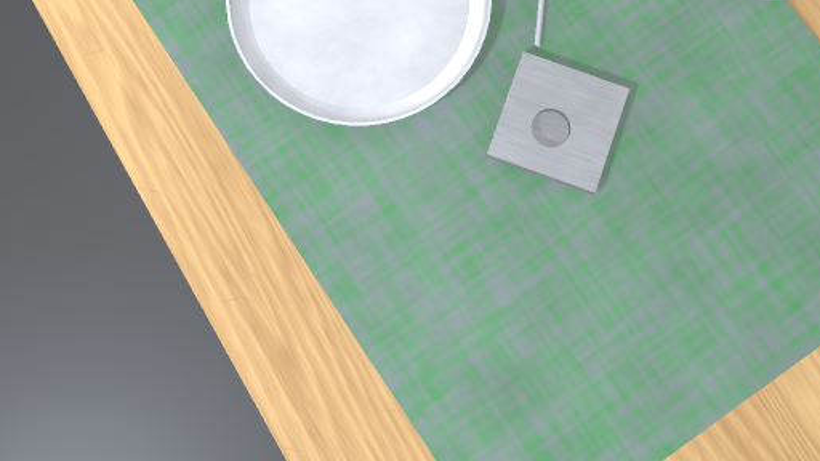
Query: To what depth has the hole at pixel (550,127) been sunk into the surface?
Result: About 7 millimetres
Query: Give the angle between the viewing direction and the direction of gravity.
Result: About 5°
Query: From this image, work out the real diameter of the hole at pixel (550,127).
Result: About 23 millimetres
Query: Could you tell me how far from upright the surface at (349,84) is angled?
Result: About 90°
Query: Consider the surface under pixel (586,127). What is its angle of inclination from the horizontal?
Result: About 0°
